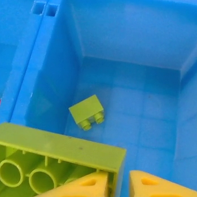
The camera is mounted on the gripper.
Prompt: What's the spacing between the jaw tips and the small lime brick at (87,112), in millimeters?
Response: 141 millimeters

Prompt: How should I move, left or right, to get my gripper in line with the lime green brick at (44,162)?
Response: Left

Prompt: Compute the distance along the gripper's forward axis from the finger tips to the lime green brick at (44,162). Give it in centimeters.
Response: 0.6 centimeters

